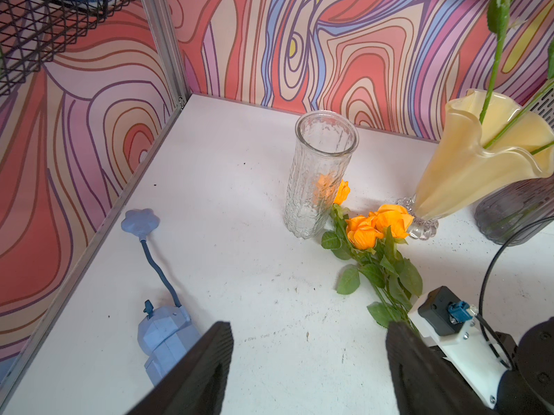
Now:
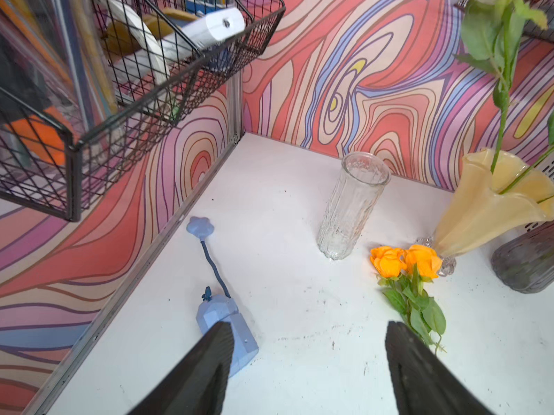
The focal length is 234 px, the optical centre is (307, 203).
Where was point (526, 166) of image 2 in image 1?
[519, 108]
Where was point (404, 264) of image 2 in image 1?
[379, 233]
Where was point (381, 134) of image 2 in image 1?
[353, 81]
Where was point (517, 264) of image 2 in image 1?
[502, 217]
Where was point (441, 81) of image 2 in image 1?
[420, 6]
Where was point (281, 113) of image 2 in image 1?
[231, 65]
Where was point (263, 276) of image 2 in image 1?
[224, 269]
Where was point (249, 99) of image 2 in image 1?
[187, 50]
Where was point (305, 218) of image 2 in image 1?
[270, 193]
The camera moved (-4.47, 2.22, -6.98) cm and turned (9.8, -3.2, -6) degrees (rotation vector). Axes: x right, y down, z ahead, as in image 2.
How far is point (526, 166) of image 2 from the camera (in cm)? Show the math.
In image 1: (519, 108)
Lens distortion: small, but non-square pixels can throw off triangulation
Estimated depth ≈ 39.7 cm
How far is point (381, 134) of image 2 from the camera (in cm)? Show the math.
In image 1: (353, 81)
Lens distortion: small, but non-square pixels can throw off triangulation
Estimated depth ≈ 66.8 cm
